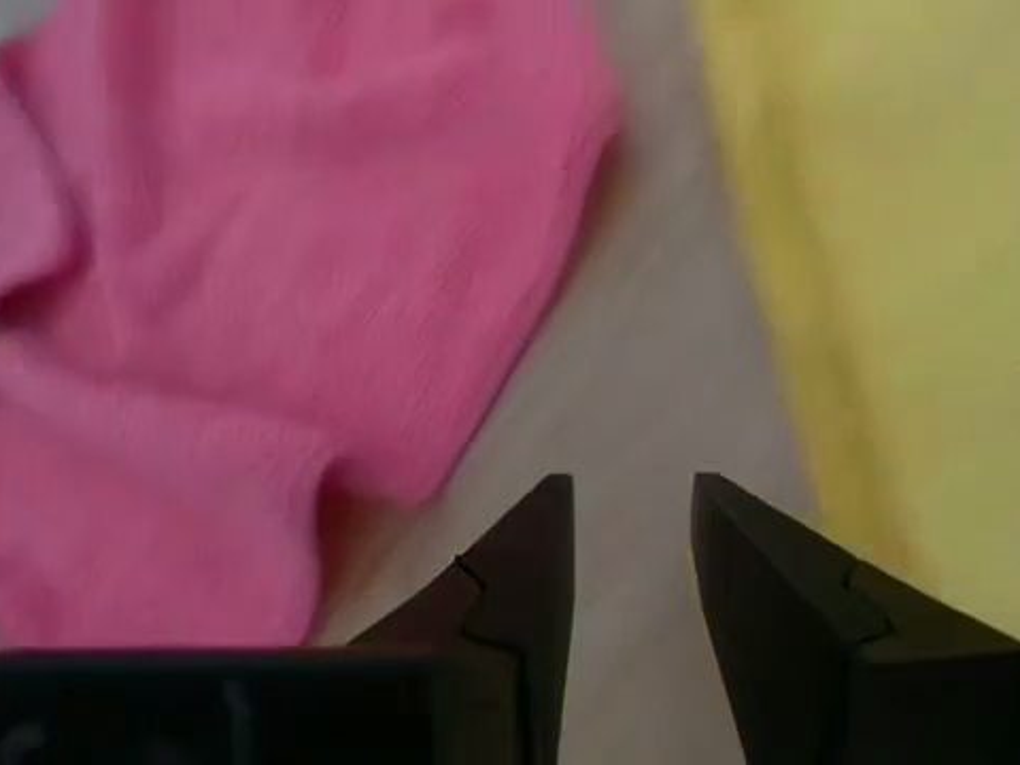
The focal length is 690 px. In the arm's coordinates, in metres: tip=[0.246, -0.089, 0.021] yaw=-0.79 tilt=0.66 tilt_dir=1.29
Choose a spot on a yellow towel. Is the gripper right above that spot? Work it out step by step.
Yellow towel: at (984, 147)
Spot straight below the gripper: (687, 515)
Error right in the image ≈ 0.065 m
Error up in the image ≈ 0.074 m
Image right, in the arm's axes = (cos(yaw), sin(yaw)) = (cos(-0.79), sin(-0.79)) = (0.704, -0.710)
Image up, in the arm's axes = (-sin(yaw), cos(yaw)) = (0.710, 0.704)
Move = error right × image right + error up × image up = 0.065 × (0.704, -0.710) + 0.074 × (0.710, 0.704) = (0.098, 0.006) m
Target = tip + move = (0.246, -0.089) + (0.098, 0.006) = (0.344, -0.083) m
Distance to move = √(0.098² + 0.006²) = 0.098 m
Lined up (within 0.02 m)? 0.098 ≥ 0.02, so no
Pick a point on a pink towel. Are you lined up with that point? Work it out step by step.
Pink towel: at (219, 328)
Spot straight below the gripper: (687, 515)
Error right in the image ≈ -0.137 m
Error up in the image ≈ 0.057 m
Image right, in the arm's axes = (cos(yaw), sin(yaw)) = (cos(-0.79), sin(-0.79)) = (0.704, -0.710)
Image up, in the arm's axes = (-sin(yaw), cos(yaw)) = (0.710, 0.704)
Move = error right × image right + error up × image up = -0.137 × (0.704, -0.710) + 0.057 × (0.710, 0.704) = (-0.056, 0.137) m
Target = tip + move = (0.246, -0.089) + (-0.056, 0.137) = (0.190, 0.048) m
Distance to move = √((-0.056)² + 0.137²) = 0.148 m
Lined up (within 0.02 m)? 0.148 ≥ 0.02, so no
